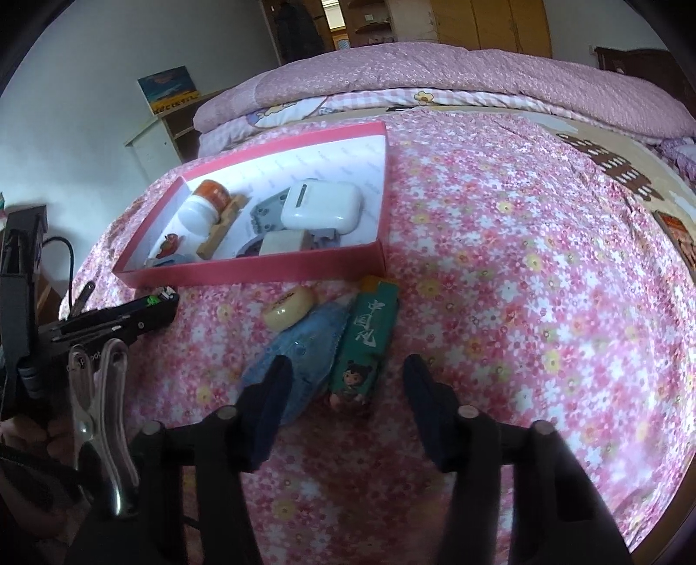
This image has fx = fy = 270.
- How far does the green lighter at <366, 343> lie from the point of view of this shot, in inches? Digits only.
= 5.1
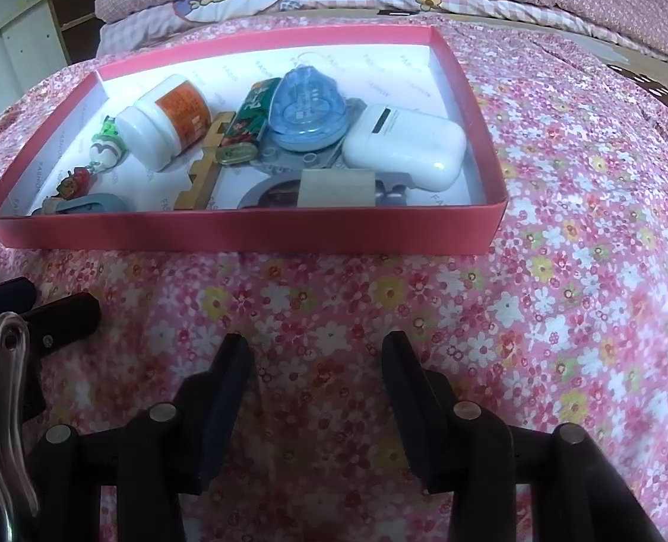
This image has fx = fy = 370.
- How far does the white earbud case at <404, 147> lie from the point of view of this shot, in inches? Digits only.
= 5.8
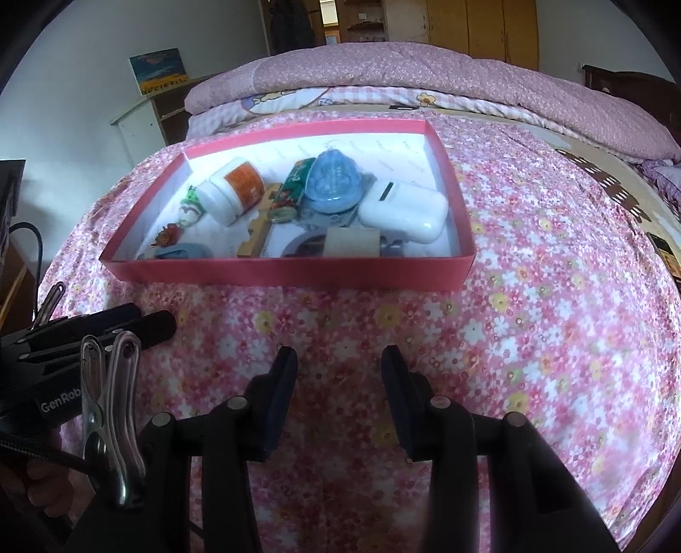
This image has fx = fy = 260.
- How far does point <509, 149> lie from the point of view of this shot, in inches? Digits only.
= 11.5
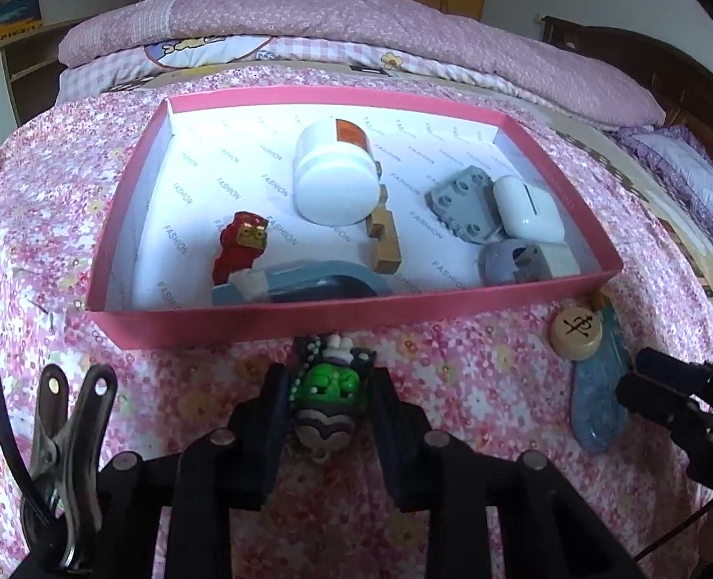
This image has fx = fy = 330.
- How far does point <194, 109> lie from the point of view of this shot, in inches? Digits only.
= 7.2
